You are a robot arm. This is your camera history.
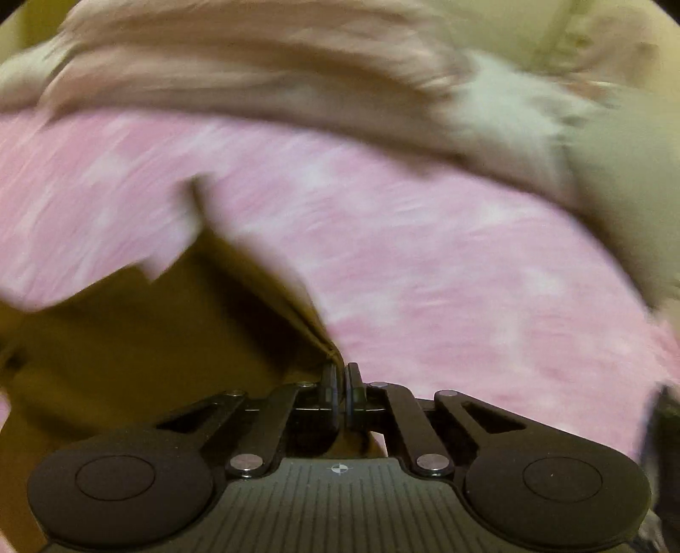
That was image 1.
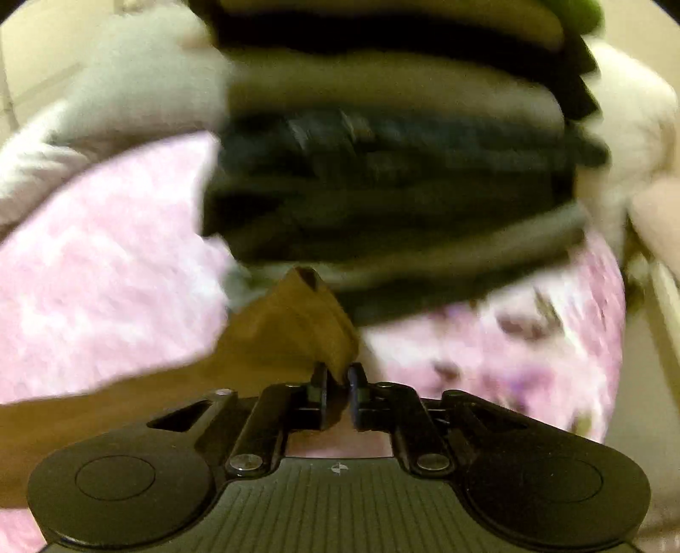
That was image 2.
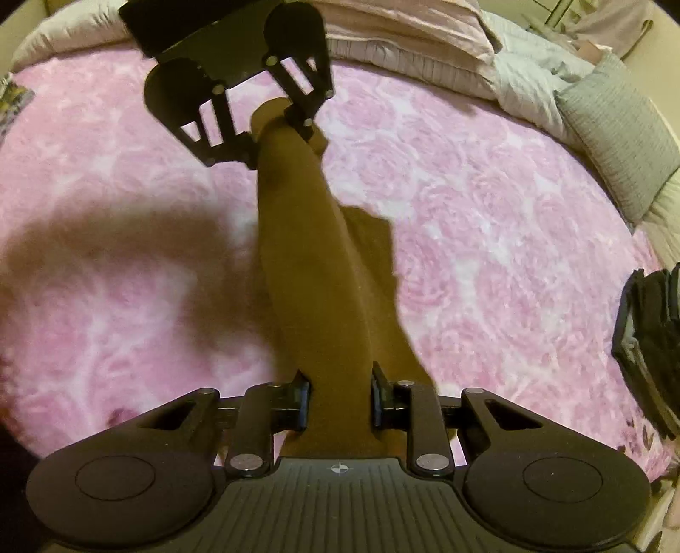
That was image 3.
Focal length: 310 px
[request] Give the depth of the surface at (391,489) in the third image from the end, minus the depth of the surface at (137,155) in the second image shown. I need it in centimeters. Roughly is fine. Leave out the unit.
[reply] -38
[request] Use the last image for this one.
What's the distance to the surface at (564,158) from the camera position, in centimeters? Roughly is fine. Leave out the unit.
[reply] 57
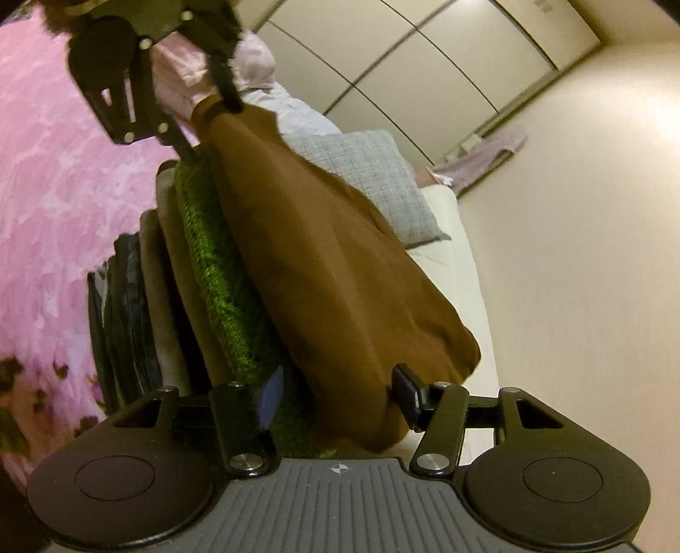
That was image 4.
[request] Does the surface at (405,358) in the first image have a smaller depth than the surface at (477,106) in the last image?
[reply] yep
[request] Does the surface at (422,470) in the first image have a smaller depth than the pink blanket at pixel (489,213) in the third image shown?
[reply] yep
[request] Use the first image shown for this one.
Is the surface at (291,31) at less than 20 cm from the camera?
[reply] nope
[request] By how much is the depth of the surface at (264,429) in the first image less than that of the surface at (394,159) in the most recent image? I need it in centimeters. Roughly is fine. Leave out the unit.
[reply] 81
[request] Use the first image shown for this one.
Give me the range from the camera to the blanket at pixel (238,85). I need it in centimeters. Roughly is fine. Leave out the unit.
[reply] 41
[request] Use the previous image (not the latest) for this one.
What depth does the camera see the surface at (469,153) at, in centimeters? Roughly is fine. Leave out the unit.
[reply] 49
